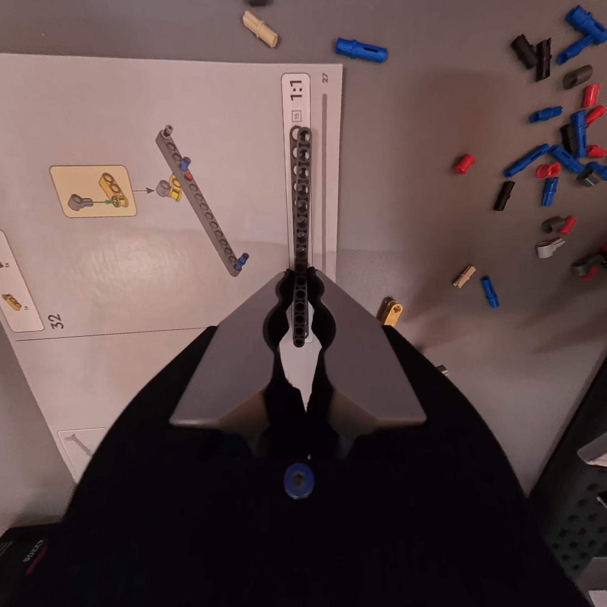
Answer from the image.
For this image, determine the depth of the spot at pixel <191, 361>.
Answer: about 81 mm
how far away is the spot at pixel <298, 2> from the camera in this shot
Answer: about 114 mm
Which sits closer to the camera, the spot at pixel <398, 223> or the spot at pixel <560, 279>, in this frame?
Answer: the spot at pixel <398, 223>
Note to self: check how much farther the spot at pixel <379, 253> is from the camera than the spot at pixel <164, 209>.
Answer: about 24 mm
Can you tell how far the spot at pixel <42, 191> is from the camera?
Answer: about 126 mm
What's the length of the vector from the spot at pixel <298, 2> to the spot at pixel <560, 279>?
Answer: about 227 mm
